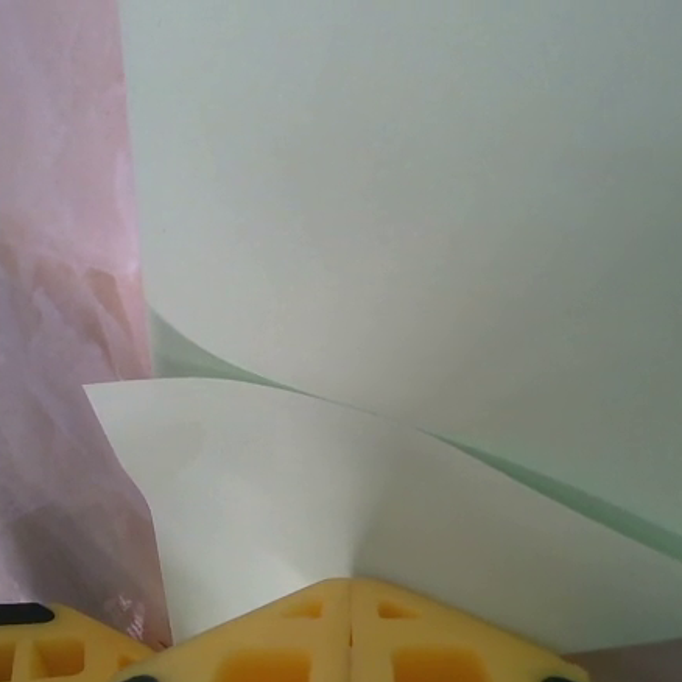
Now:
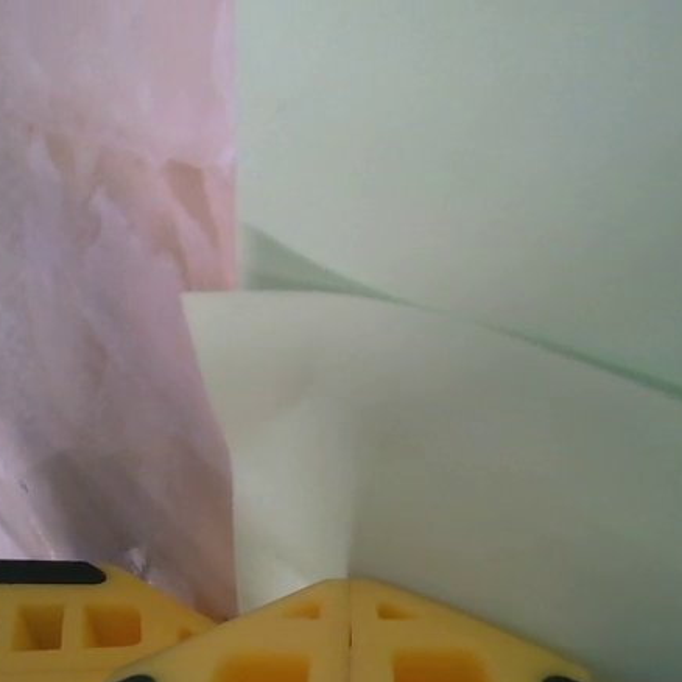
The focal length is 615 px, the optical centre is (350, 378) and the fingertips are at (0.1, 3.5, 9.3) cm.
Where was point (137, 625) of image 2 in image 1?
[81, 656]
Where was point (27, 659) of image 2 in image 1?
out of view
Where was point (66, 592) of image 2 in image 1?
[17, 631]
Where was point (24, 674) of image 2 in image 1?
out of view
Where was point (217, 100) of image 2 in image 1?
[121, 224]
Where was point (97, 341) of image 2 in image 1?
[45, 414]
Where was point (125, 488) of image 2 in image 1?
[77, 540]
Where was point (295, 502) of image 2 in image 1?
[207, 543]
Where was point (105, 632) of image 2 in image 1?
[52, 664]
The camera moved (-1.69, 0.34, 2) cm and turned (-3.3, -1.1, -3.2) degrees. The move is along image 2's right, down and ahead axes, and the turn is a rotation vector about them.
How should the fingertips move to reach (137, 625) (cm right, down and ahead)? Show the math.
Match in image 1: (81, 656)
Lens distortion: small
With the camera's turn undone = (81, 656) rotated by (3.3, 1.1, 3.2) degrees = (87, 598)
Parallax in x = 87 - 137 = -50 px
Pixels from centre = 87 - 350 = -263 px
Depth = (focal length × move right - pixels from centre × move ahead) / parallax = (615 × (-1.69) - (-263) × 2) / (-50) = (-1039.35 - (-526)) / (-50) = -513.35 / (-50) = 10.3 cm
Right of the camera = (x - centre x) × depth / focal length = (137 - 350) × 10.3 / 615 = -3.6 cm
Down from the camera = (y - centre y) × depth / focal length = (625 - 378) × 10.3 / 615 = 4.1 cm
Offset = (right, down, depth) - fingertips = (-3.6, 4.1, 10.3) - (0.1, 3.5, 9.3) = (-3.7, 0.6, 1.0) cm
Would closing now pinch that exact spot? maybe
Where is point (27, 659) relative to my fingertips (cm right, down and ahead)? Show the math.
Match in image 1: out of view, so can't triangulate
Estimated depth ≈ 8.6 cm
Right of the camera = (x - centre x) × depth / focal length = (27 - 350) × 8.6 / 615 = -4.5 cm
Down from the camera = (y - centre y) × depth / focal length = (659 - 378) × 8.6 / 615 = 3.9 cm
Offset = (right, down, depth) - fingertips = (-4.5, 3.9, 8.6) - (0.1, 3.5, 9.3) = (-4.6, 0.4, -0.7) cm
Would closing now pinch that exact spot? maybe
